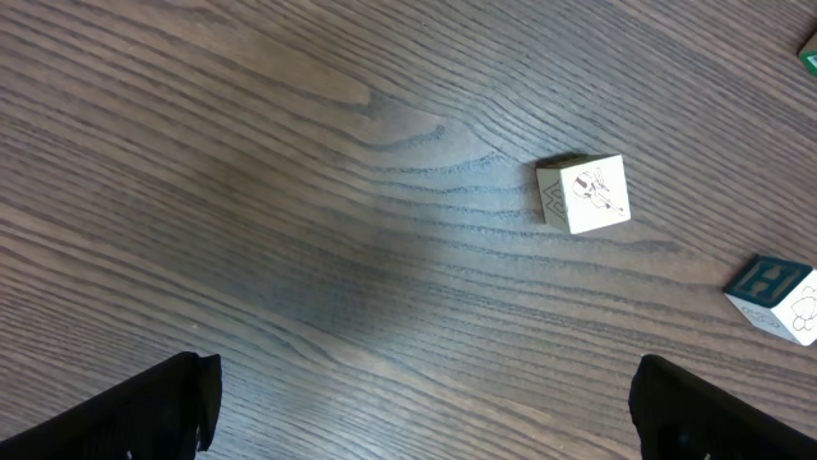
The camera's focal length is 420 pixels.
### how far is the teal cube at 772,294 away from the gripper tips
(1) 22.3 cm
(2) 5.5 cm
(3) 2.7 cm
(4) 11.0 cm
1

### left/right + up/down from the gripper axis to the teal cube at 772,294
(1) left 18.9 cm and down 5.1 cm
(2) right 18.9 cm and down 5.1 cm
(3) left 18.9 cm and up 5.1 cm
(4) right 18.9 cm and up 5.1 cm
2

